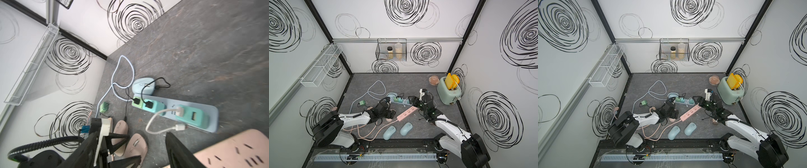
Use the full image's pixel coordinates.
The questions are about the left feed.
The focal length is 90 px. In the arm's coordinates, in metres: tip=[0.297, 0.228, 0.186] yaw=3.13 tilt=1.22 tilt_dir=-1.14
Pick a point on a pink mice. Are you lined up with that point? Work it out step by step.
Pink mice: pixel (131, 145)
Spot straight below the gripper: (197, 141)
Error right in the picture ≈ -0.165 m
Error up in the picture ≈ -0.007 m
Picture right, in the arm's axes = (cos(yaw), sin(yaw)) = (cos(3.13), sin(3.13)) = (-1.000, 0.012)
Picture up, in the arm's axes = (-sin(yaw), cos(yaw)) = (-0.012, -1.000)
Move = error right × picture right + error up × picture up = -0.165 × (-1.000, 0.012) + (-0.007) × (-0.012, -1.000) = (0.165, 0.005) m
New position = tip + move = (0.297, 0.228) + (0.165, 0.005) = (0.462, 0.233) m
Distance to move = √(0.165² + 0.005²) = 0.165 m
Lined up (within 0.02 m)? 0.165 ≥ 0.02, so no
